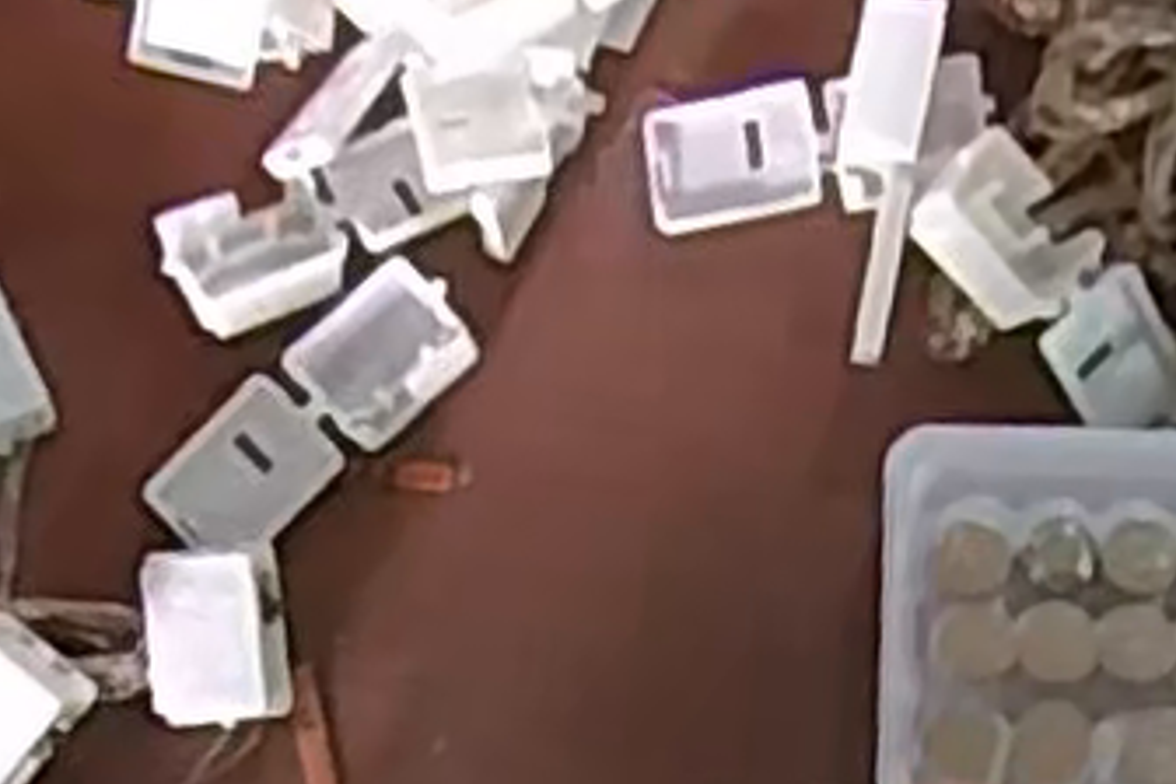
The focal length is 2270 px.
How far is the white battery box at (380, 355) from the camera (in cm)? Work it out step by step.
Edge pixels: (307, 406), (442, 284)
Real size ≈ 2.9 cm
Size in the image = √((442 − 307)² + (406 − 284)²) = 182 px
Distance from the camera = focal length × real size / size in the image = 2270 × 2.9 / 182 = 36.2 cm
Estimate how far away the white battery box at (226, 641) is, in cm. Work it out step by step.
Edge pixels: (216, 552), (216, 731)
Real size ≈ 2.7 cm
Size in the image = 731 − 552 = 179 px
Distance from the camera = focal length × real size / size in the image = 2270 × 2.7 / 179 = 34.2 cm
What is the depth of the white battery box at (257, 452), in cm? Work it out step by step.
Edge pixels: (312, 408), (178, 545)
Real size ≈ 3.0 cm
Size in the image = √((312 − 178)² + (545 − 408)²) = 192 px
Distance from the camera = focal length × real size / size in the image = 2270 × 3.0 / 192 = 35.5 cm
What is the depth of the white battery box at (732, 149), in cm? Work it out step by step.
Edge pixels: (645, 176), (825, 139)
Real size ≈ 3.0 cm
Size in the image = √((825 − 645)² + (176 − 139)²) = 184 px
Distance from the camera = focal length × real size / size in the image = 2270 × 3.0 / 184 = 37.0 cm
